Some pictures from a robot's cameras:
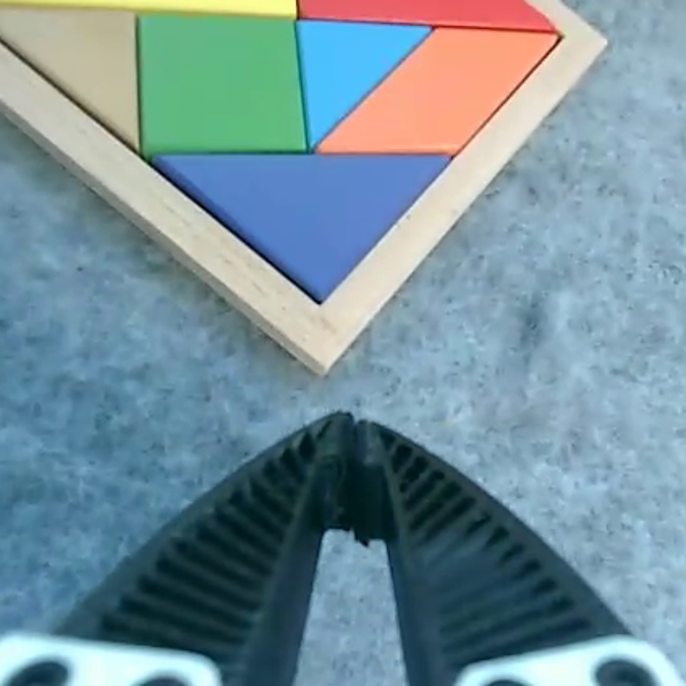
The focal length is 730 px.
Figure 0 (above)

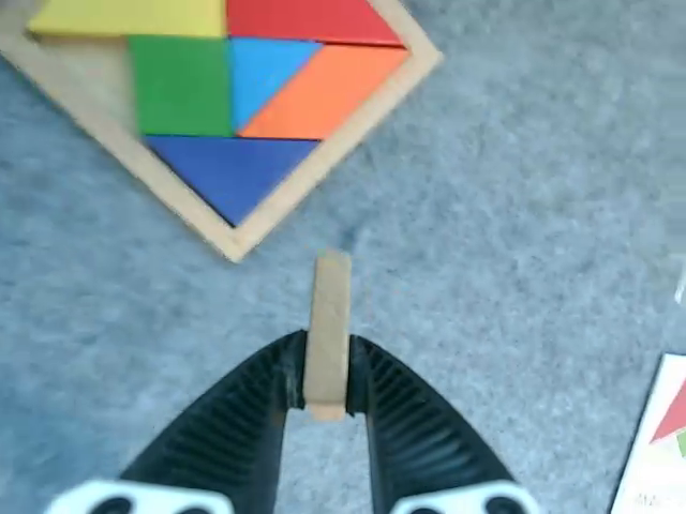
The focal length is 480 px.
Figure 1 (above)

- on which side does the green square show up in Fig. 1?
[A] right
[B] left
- [B] left
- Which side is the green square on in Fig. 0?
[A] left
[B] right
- [A] left
